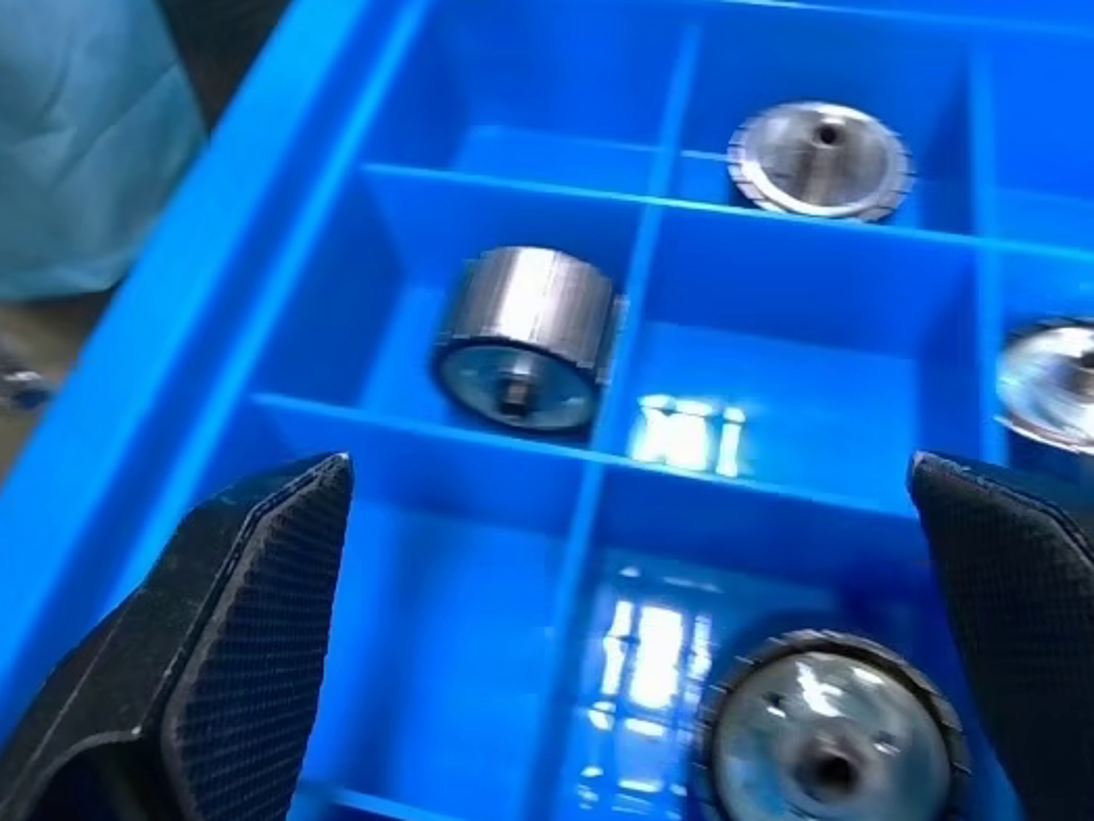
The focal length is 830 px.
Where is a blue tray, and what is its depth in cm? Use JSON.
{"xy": [500, 575], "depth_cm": 14.5}
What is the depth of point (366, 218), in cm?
15.8
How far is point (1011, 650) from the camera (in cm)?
7.9
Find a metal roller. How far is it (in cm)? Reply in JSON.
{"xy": [829, 753], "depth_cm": 10.7}
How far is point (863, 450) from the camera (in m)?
0.153
